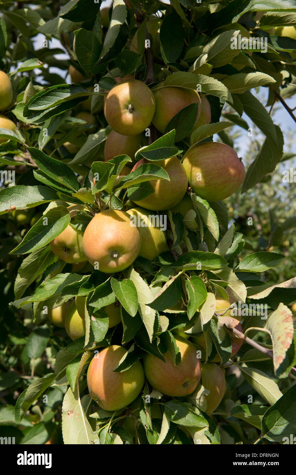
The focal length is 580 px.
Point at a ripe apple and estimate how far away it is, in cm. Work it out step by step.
Position in the image: (112, 381)
Opposite edges: (104, 348), (121, 408)
Size in pixels = √((121 − 104)² + (408 − 348)²) = 62 px
True size ≈ 7.8 cm
Distance = focal length × true size / size in pixels = 580 × 7.8 / 62 = 73.0 cm
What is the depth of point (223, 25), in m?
0.790
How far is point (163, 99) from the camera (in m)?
0.758
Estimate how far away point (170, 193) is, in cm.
71.9
